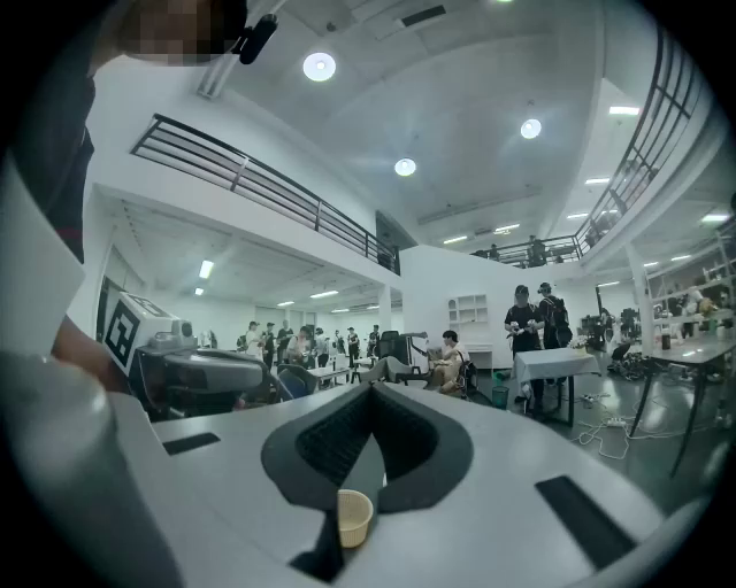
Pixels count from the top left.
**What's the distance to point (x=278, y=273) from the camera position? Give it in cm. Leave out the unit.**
396.1

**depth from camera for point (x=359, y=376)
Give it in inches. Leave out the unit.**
83.0

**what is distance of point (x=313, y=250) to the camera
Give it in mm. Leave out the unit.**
2761

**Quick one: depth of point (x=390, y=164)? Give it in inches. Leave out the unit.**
171.2

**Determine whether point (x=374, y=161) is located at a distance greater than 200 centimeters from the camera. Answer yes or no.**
Yes

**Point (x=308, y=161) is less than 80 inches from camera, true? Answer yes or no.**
No

